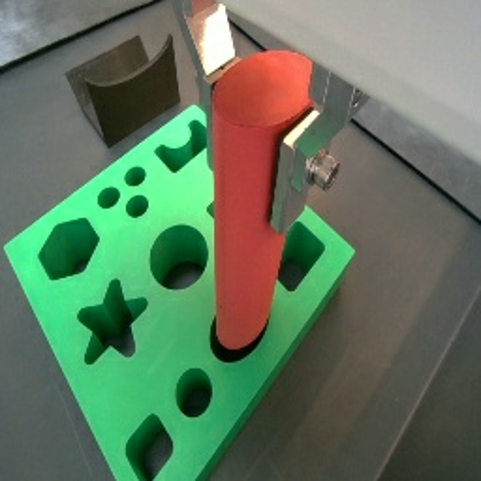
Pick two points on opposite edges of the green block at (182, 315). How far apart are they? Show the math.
True size ≈ 23.0 cm
Opposite edges: (60, 204), (264, 390)
Size in pixels = sqrt((264 - 60)^2 + (390 - 204)^2) = 276 px
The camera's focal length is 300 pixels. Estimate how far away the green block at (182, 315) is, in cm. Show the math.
Depth = focal length * true size / size in pixels = 300 * 23.0 / 276 = 25.0 cm
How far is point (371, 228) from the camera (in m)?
0.337
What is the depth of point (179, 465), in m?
0.191
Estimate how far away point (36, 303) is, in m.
0.239
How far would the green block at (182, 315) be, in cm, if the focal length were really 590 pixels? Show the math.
Depth = focal length * true size / size in pixels = 590 * 23.0 / 276 = 49.2 cm
